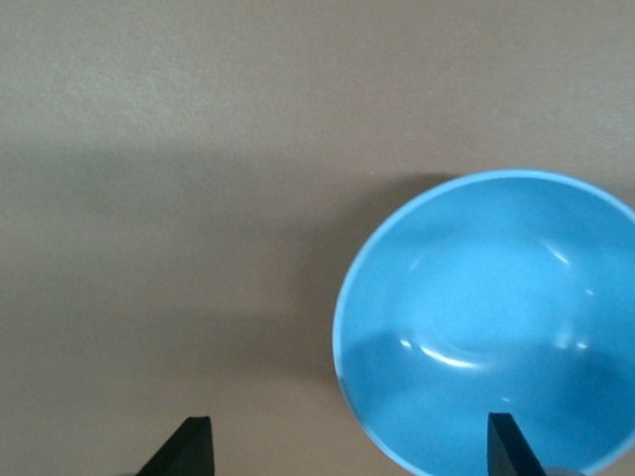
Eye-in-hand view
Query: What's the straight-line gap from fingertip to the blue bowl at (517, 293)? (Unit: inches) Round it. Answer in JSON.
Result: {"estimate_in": 4}
